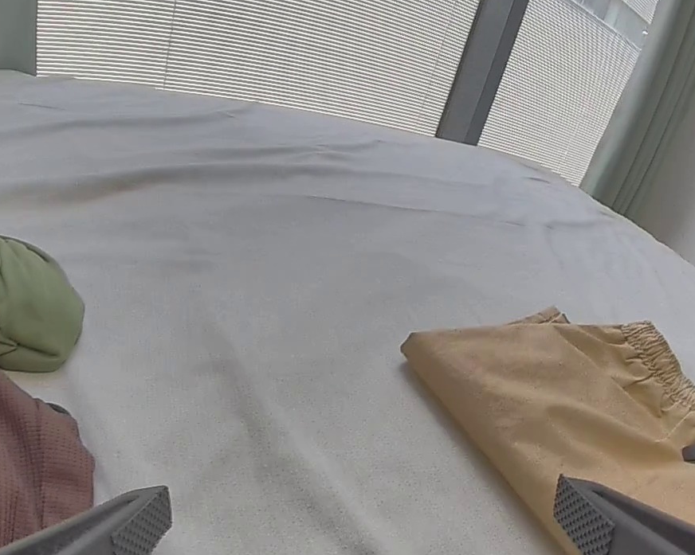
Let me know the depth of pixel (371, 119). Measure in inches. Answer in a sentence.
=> Pixel (371, 119) appears at a camera distance of 54.2 in.
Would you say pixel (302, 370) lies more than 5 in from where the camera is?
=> yes
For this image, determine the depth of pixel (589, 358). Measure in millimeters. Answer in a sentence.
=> The distance from the camera to pixel (589, 358) is 312 mm.
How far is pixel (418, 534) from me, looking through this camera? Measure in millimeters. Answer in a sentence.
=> From the viewpoint of this photo, pixel (418, 534) is 194 mm away.
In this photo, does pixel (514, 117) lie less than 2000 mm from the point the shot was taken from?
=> yes
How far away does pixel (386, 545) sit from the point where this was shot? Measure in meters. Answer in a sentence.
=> Looking through the camera, pixel (386, 545) is about 0.183 m away.
